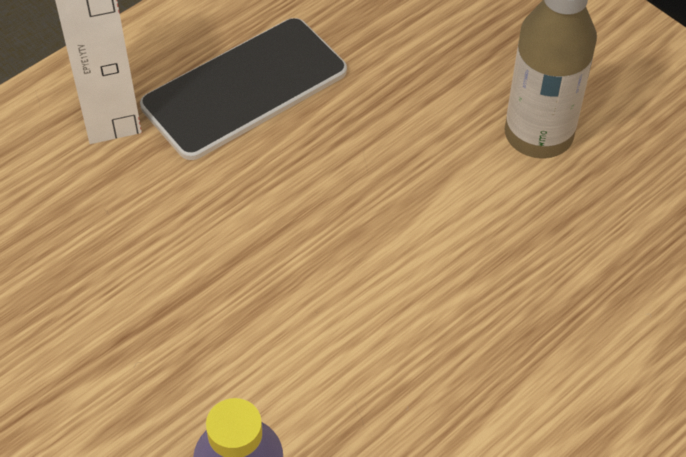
Operator: Can you tell how far the phone @ (x=242, y=88) is from the camera (cm)? Round it.
Robot: 103
Operator: Estimate the distance from the camera to the spot at pixel (x=275, y=136). [cm] Round it.
Robot: 101
Operator: distance from the spot at pixel (x=601, y=88) to the phone @ (x=242, y=88) (cm)? Round it.
Robot: 28
Operator: nearer the camera? the spot at pixel (x=601, y=88) or the spot at pixel (x=61, y=42)
Robot: spot at pixel (x=601, y=88)
Operator: depth from camera for the spot at pixel (x=168, y=121)
[cm] Round it.
Robot: 101
